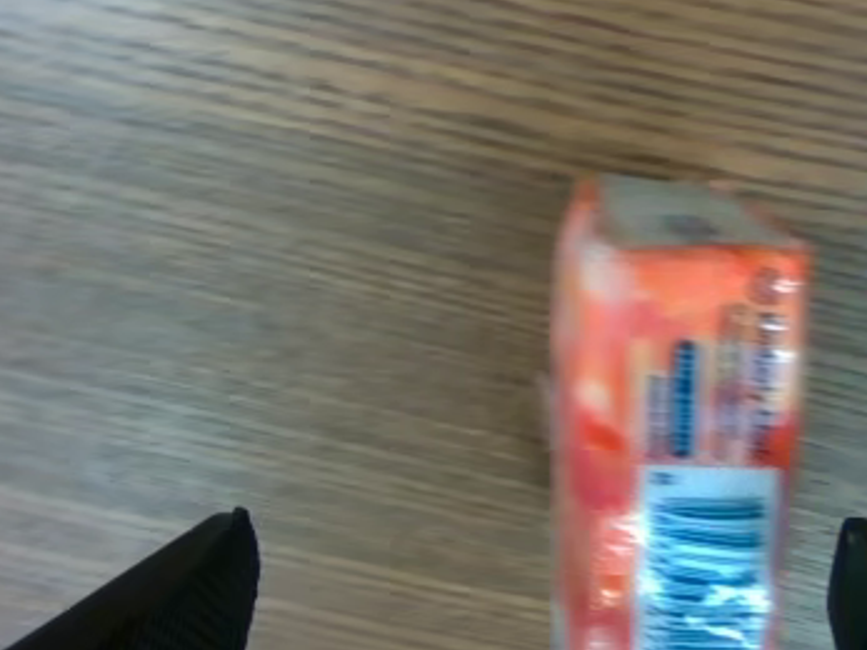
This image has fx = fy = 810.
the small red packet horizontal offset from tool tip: 0.6 in to the right
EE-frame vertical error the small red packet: 1.3 in up
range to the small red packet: 3.4 in
